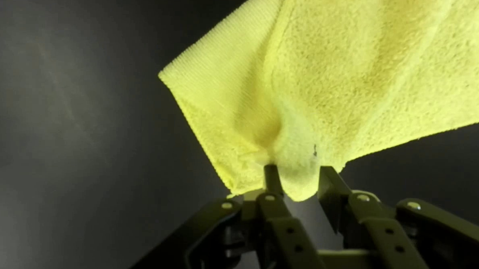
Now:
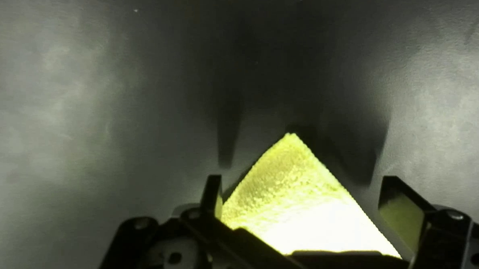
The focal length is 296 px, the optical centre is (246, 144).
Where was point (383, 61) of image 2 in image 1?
out of view
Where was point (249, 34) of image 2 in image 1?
out of view
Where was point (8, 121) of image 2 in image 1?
out of view
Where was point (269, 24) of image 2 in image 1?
out of view
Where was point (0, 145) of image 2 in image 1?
out of view
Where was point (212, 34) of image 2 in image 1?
out of view
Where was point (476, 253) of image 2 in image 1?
on the gripper
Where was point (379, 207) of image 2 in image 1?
on the gripper
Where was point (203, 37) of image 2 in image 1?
out of view
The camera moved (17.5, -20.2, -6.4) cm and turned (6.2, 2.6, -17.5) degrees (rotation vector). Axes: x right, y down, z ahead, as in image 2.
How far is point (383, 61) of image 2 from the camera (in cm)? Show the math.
Same point in image 1: out of view, so can't triangulate
Estimated depth ≈ 14.7 cm
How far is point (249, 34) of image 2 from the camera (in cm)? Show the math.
Same point in image 1: out of view, so can't triangulate
Estimated depth ≈ 14.6 cm
